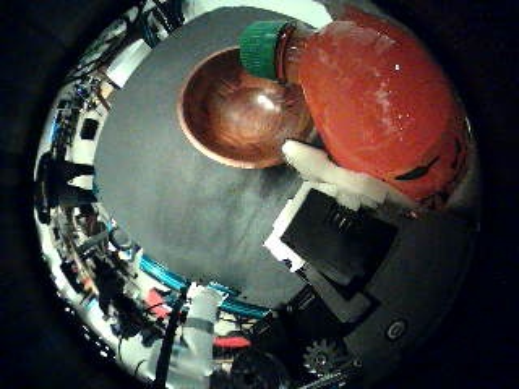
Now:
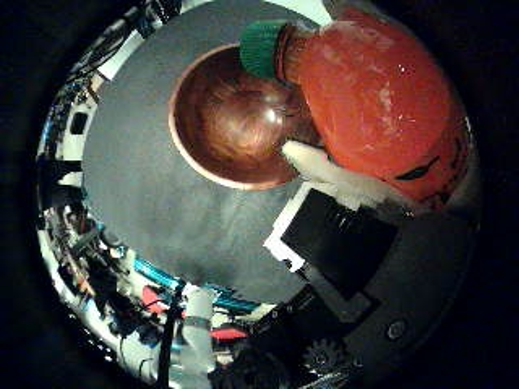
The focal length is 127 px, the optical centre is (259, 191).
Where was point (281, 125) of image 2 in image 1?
[281, 116]
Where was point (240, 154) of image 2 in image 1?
[244, 144]
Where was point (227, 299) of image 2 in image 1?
[233, 303]
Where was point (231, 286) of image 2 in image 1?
[234, 287]
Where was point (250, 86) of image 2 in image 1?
[251, 83]
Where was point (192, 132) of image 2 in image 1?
[197, 123]
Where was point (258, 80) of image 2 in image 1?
[258, 78]
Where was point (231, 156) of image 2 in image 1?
[233, 146]
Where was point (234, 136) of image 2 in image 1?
[237, 130]
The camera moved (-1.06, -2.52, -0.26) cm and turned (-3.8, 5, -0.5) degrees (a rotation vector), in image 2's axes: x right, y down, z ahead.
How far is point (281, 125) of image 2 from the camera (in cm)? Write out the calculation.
Match in image 1: (281, 116)
Lens distortion: too large to triangulate
Depth ≈ 16.1 cm
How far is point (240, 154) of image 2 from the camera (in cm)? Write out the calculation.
Match in image 1: (244, 144)
Lens distortion: small
Without the rotation = (244, 144) rotated by (3.8, -5, 0.5) degrees = (233, 133)
Disparity in y = 133 - 154 = -21 px
Pixels from centre = 133 - 191 = -58 px
Depth = (focal length · move down - pixels from centre · move ahead) / disparity = (127 · (-2.52) - (-58) · (-0.26)) / (-21) = (-320.04 - 15.08) / (-21) = -335.12 / (-21) = 16.0 cm
